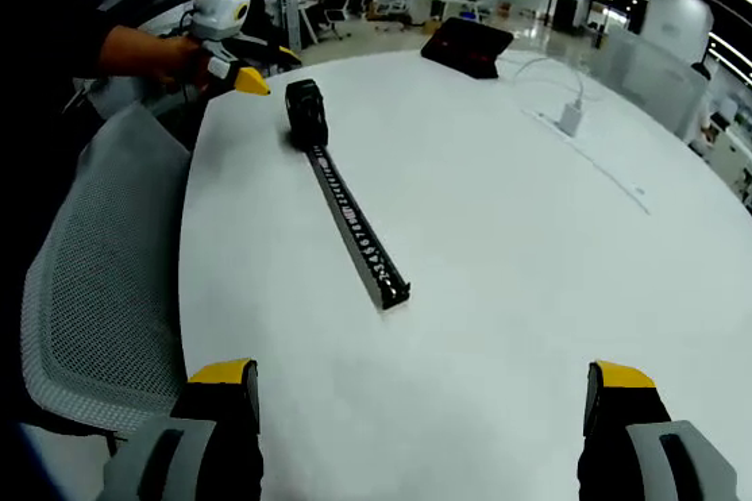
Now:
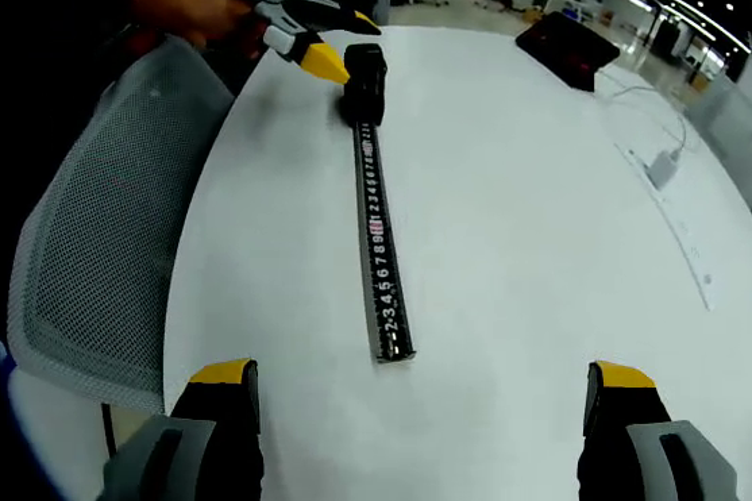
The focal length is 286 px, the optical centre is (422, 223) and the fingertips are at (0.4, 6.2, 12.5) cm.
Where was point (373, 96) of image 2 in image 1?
[317, 124]
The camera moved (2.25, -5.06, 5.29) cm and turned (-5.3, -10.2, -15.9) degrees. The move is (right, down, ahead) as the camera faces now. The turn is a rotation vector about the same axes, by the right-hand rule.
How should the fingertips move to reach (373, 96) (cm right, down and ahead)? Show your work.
In image 1: (317, 124)
Lens distortion: too large to triangulate
Depth: about 28.6 cm
Right of the camera: about -5.4 cm
Down from the camera: about -13.8 cm
Offset = (right, down, depth) - fingertips = (-5.4, -13.8, 28.6) - (0.4, 6.2, 12.5) = (-5.8, -20.0, 16.1) cm
Between the fingers? no
